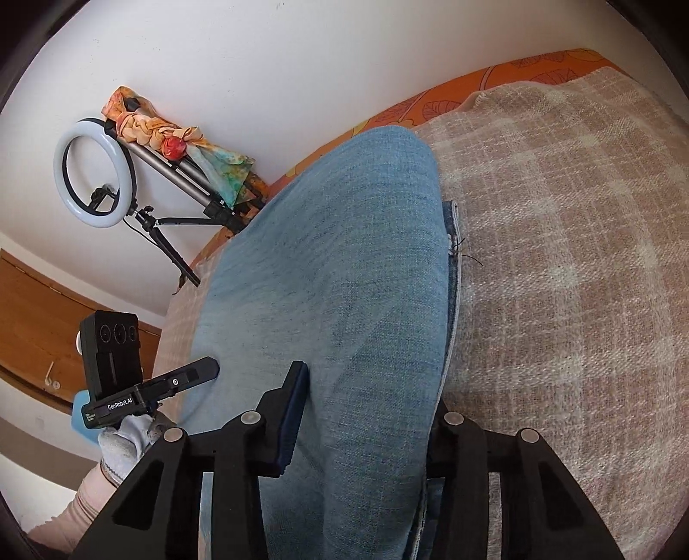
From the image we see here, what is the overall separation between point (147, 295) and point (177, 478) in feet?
5.250

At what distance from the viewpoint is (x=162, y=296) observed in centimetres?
116.4

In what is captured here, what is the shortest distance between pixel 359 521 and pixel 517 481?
5.3 cm

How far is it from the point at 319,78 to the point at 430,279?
27.2 cm

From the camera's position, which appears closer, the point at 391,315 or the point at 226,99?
the point at 391,315

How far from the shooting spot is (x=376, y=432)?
81mm

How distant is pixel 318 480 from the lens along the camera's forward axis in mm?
93

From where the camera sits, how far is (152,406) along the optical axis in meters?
0.158

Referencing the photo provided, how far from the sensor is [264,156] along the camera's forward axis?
33.7 centimetres

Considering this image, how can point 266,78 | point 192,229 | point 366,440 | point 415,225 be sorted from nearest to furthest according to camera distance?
point 366,440 < point 415,225 < point 266,78 < point 192,229

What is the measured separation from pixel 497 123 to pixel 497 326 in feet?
0.449

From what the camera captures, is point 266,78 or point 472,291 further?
point 266,78

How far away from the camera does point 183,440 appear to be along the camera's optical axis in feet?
0.207

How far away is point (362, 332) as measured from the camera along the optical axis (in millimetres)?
99

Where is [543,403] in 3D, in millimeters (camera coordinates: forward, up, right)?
(71, -38, 70)

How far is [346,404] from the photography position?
0.304ft

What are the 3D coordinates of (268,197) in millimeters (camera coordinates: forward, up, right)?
(374, 152, -120)
